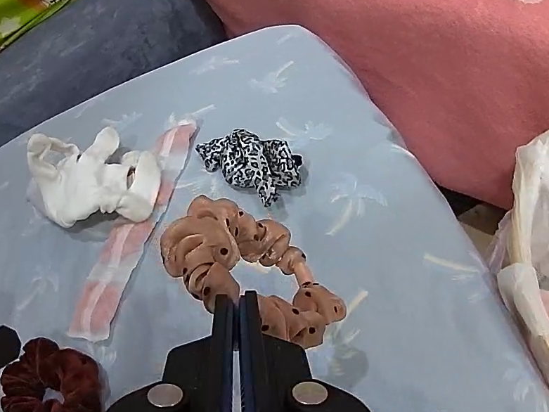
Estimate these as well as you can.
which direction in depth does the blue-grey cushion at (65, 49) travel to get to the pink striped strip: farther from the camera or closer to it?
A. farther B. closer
B.
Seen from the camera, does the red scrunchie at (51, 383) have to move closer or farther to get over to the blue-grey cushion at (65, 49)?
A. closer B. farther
B.
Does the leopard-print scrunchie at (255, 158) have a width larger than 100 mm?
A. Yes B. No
B.
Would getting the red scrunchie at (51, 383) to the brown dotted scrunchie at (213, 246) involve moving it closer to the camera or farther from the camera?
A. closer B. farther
A.
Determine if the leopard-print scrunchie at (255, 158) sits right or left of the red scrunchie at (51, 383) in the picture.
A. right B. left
A.
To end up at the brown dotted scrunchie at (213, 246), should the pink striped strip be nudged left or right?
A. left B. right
B.
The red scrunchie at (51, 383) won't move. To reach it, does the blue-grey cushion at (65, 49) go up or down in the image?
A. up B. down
B.
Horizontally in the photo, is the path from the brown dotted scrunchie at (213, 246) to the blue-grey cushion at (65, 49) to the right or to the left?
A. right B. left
B.
